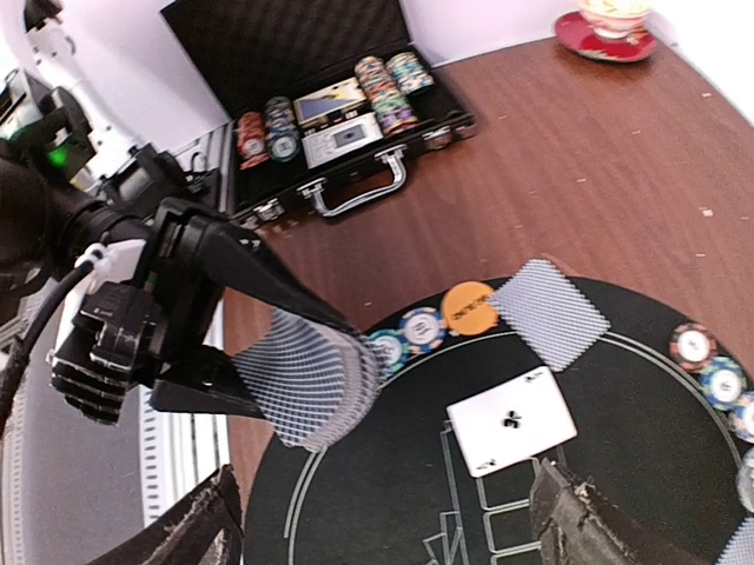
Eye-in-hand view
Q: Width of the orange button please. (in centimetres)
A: 4.2 cm
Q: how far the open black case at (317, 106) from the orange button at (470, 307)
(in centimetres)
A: 34.7 cm
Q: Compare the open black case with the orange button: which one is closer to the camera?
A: the orange button
